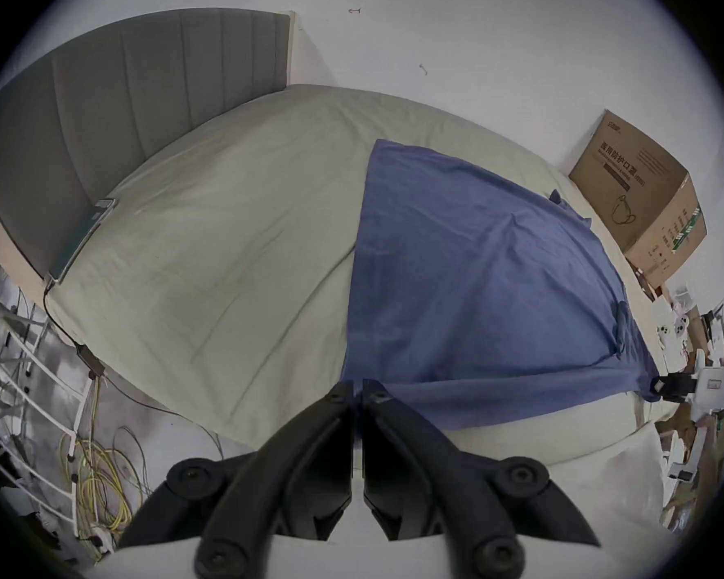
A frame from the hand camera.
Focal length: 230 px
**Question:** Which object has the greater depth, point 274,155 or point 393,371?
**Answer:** point 274,155

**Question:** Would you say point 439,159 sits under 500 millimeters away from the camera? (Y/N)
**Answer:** Y.

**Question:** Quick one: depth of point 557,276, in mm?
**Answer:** 274

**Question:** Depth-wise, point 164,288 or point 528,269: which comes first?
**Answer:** point 164,288

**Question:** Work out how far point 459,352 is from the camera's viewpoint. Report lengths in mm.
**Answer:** 187

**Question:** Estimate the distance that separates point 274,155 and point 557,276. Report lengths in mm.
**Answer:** 482

